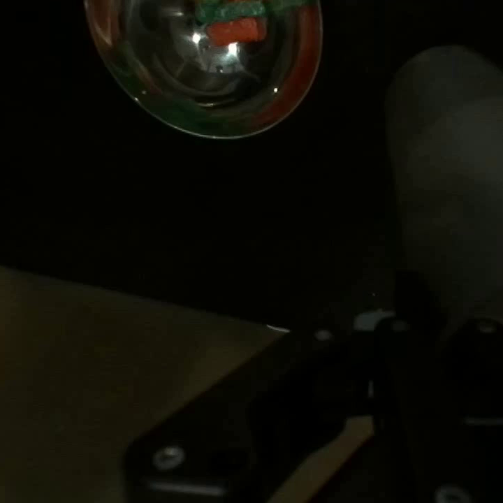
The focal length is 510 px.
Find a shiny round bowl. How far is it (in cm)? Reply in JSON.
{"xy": [213, 116], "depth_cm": 29.6}
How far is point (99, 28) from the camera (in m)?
0.269
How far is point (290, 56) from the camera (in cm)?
28.9
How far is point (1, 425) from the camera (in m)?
0.352
